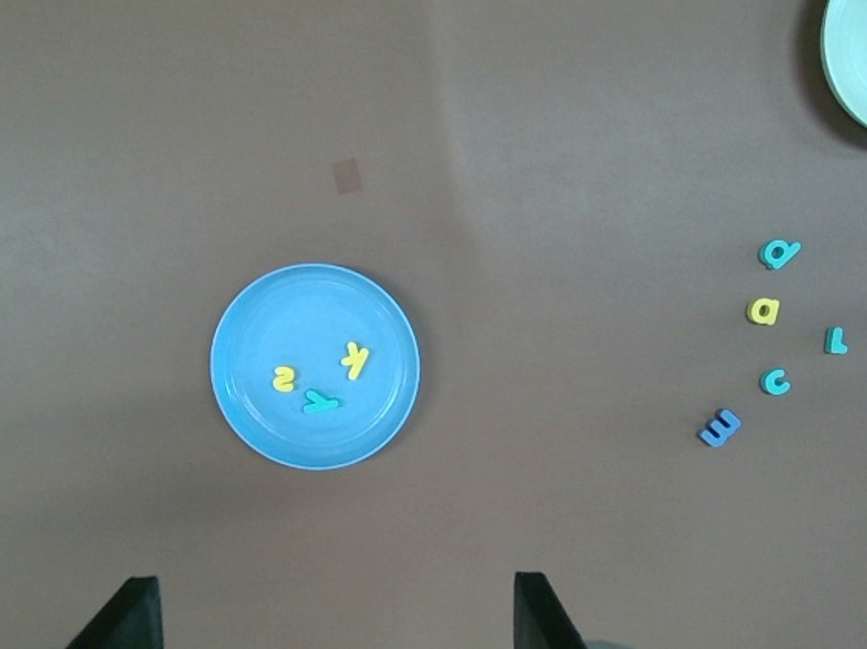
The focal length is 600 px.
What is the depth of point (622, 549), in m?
0.61
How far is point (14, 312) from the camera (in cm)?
58.3
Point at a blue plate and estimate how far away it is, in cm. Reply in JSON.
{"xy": [313, 400], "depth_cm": 58.4}
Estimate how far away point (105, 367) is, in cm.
59.0
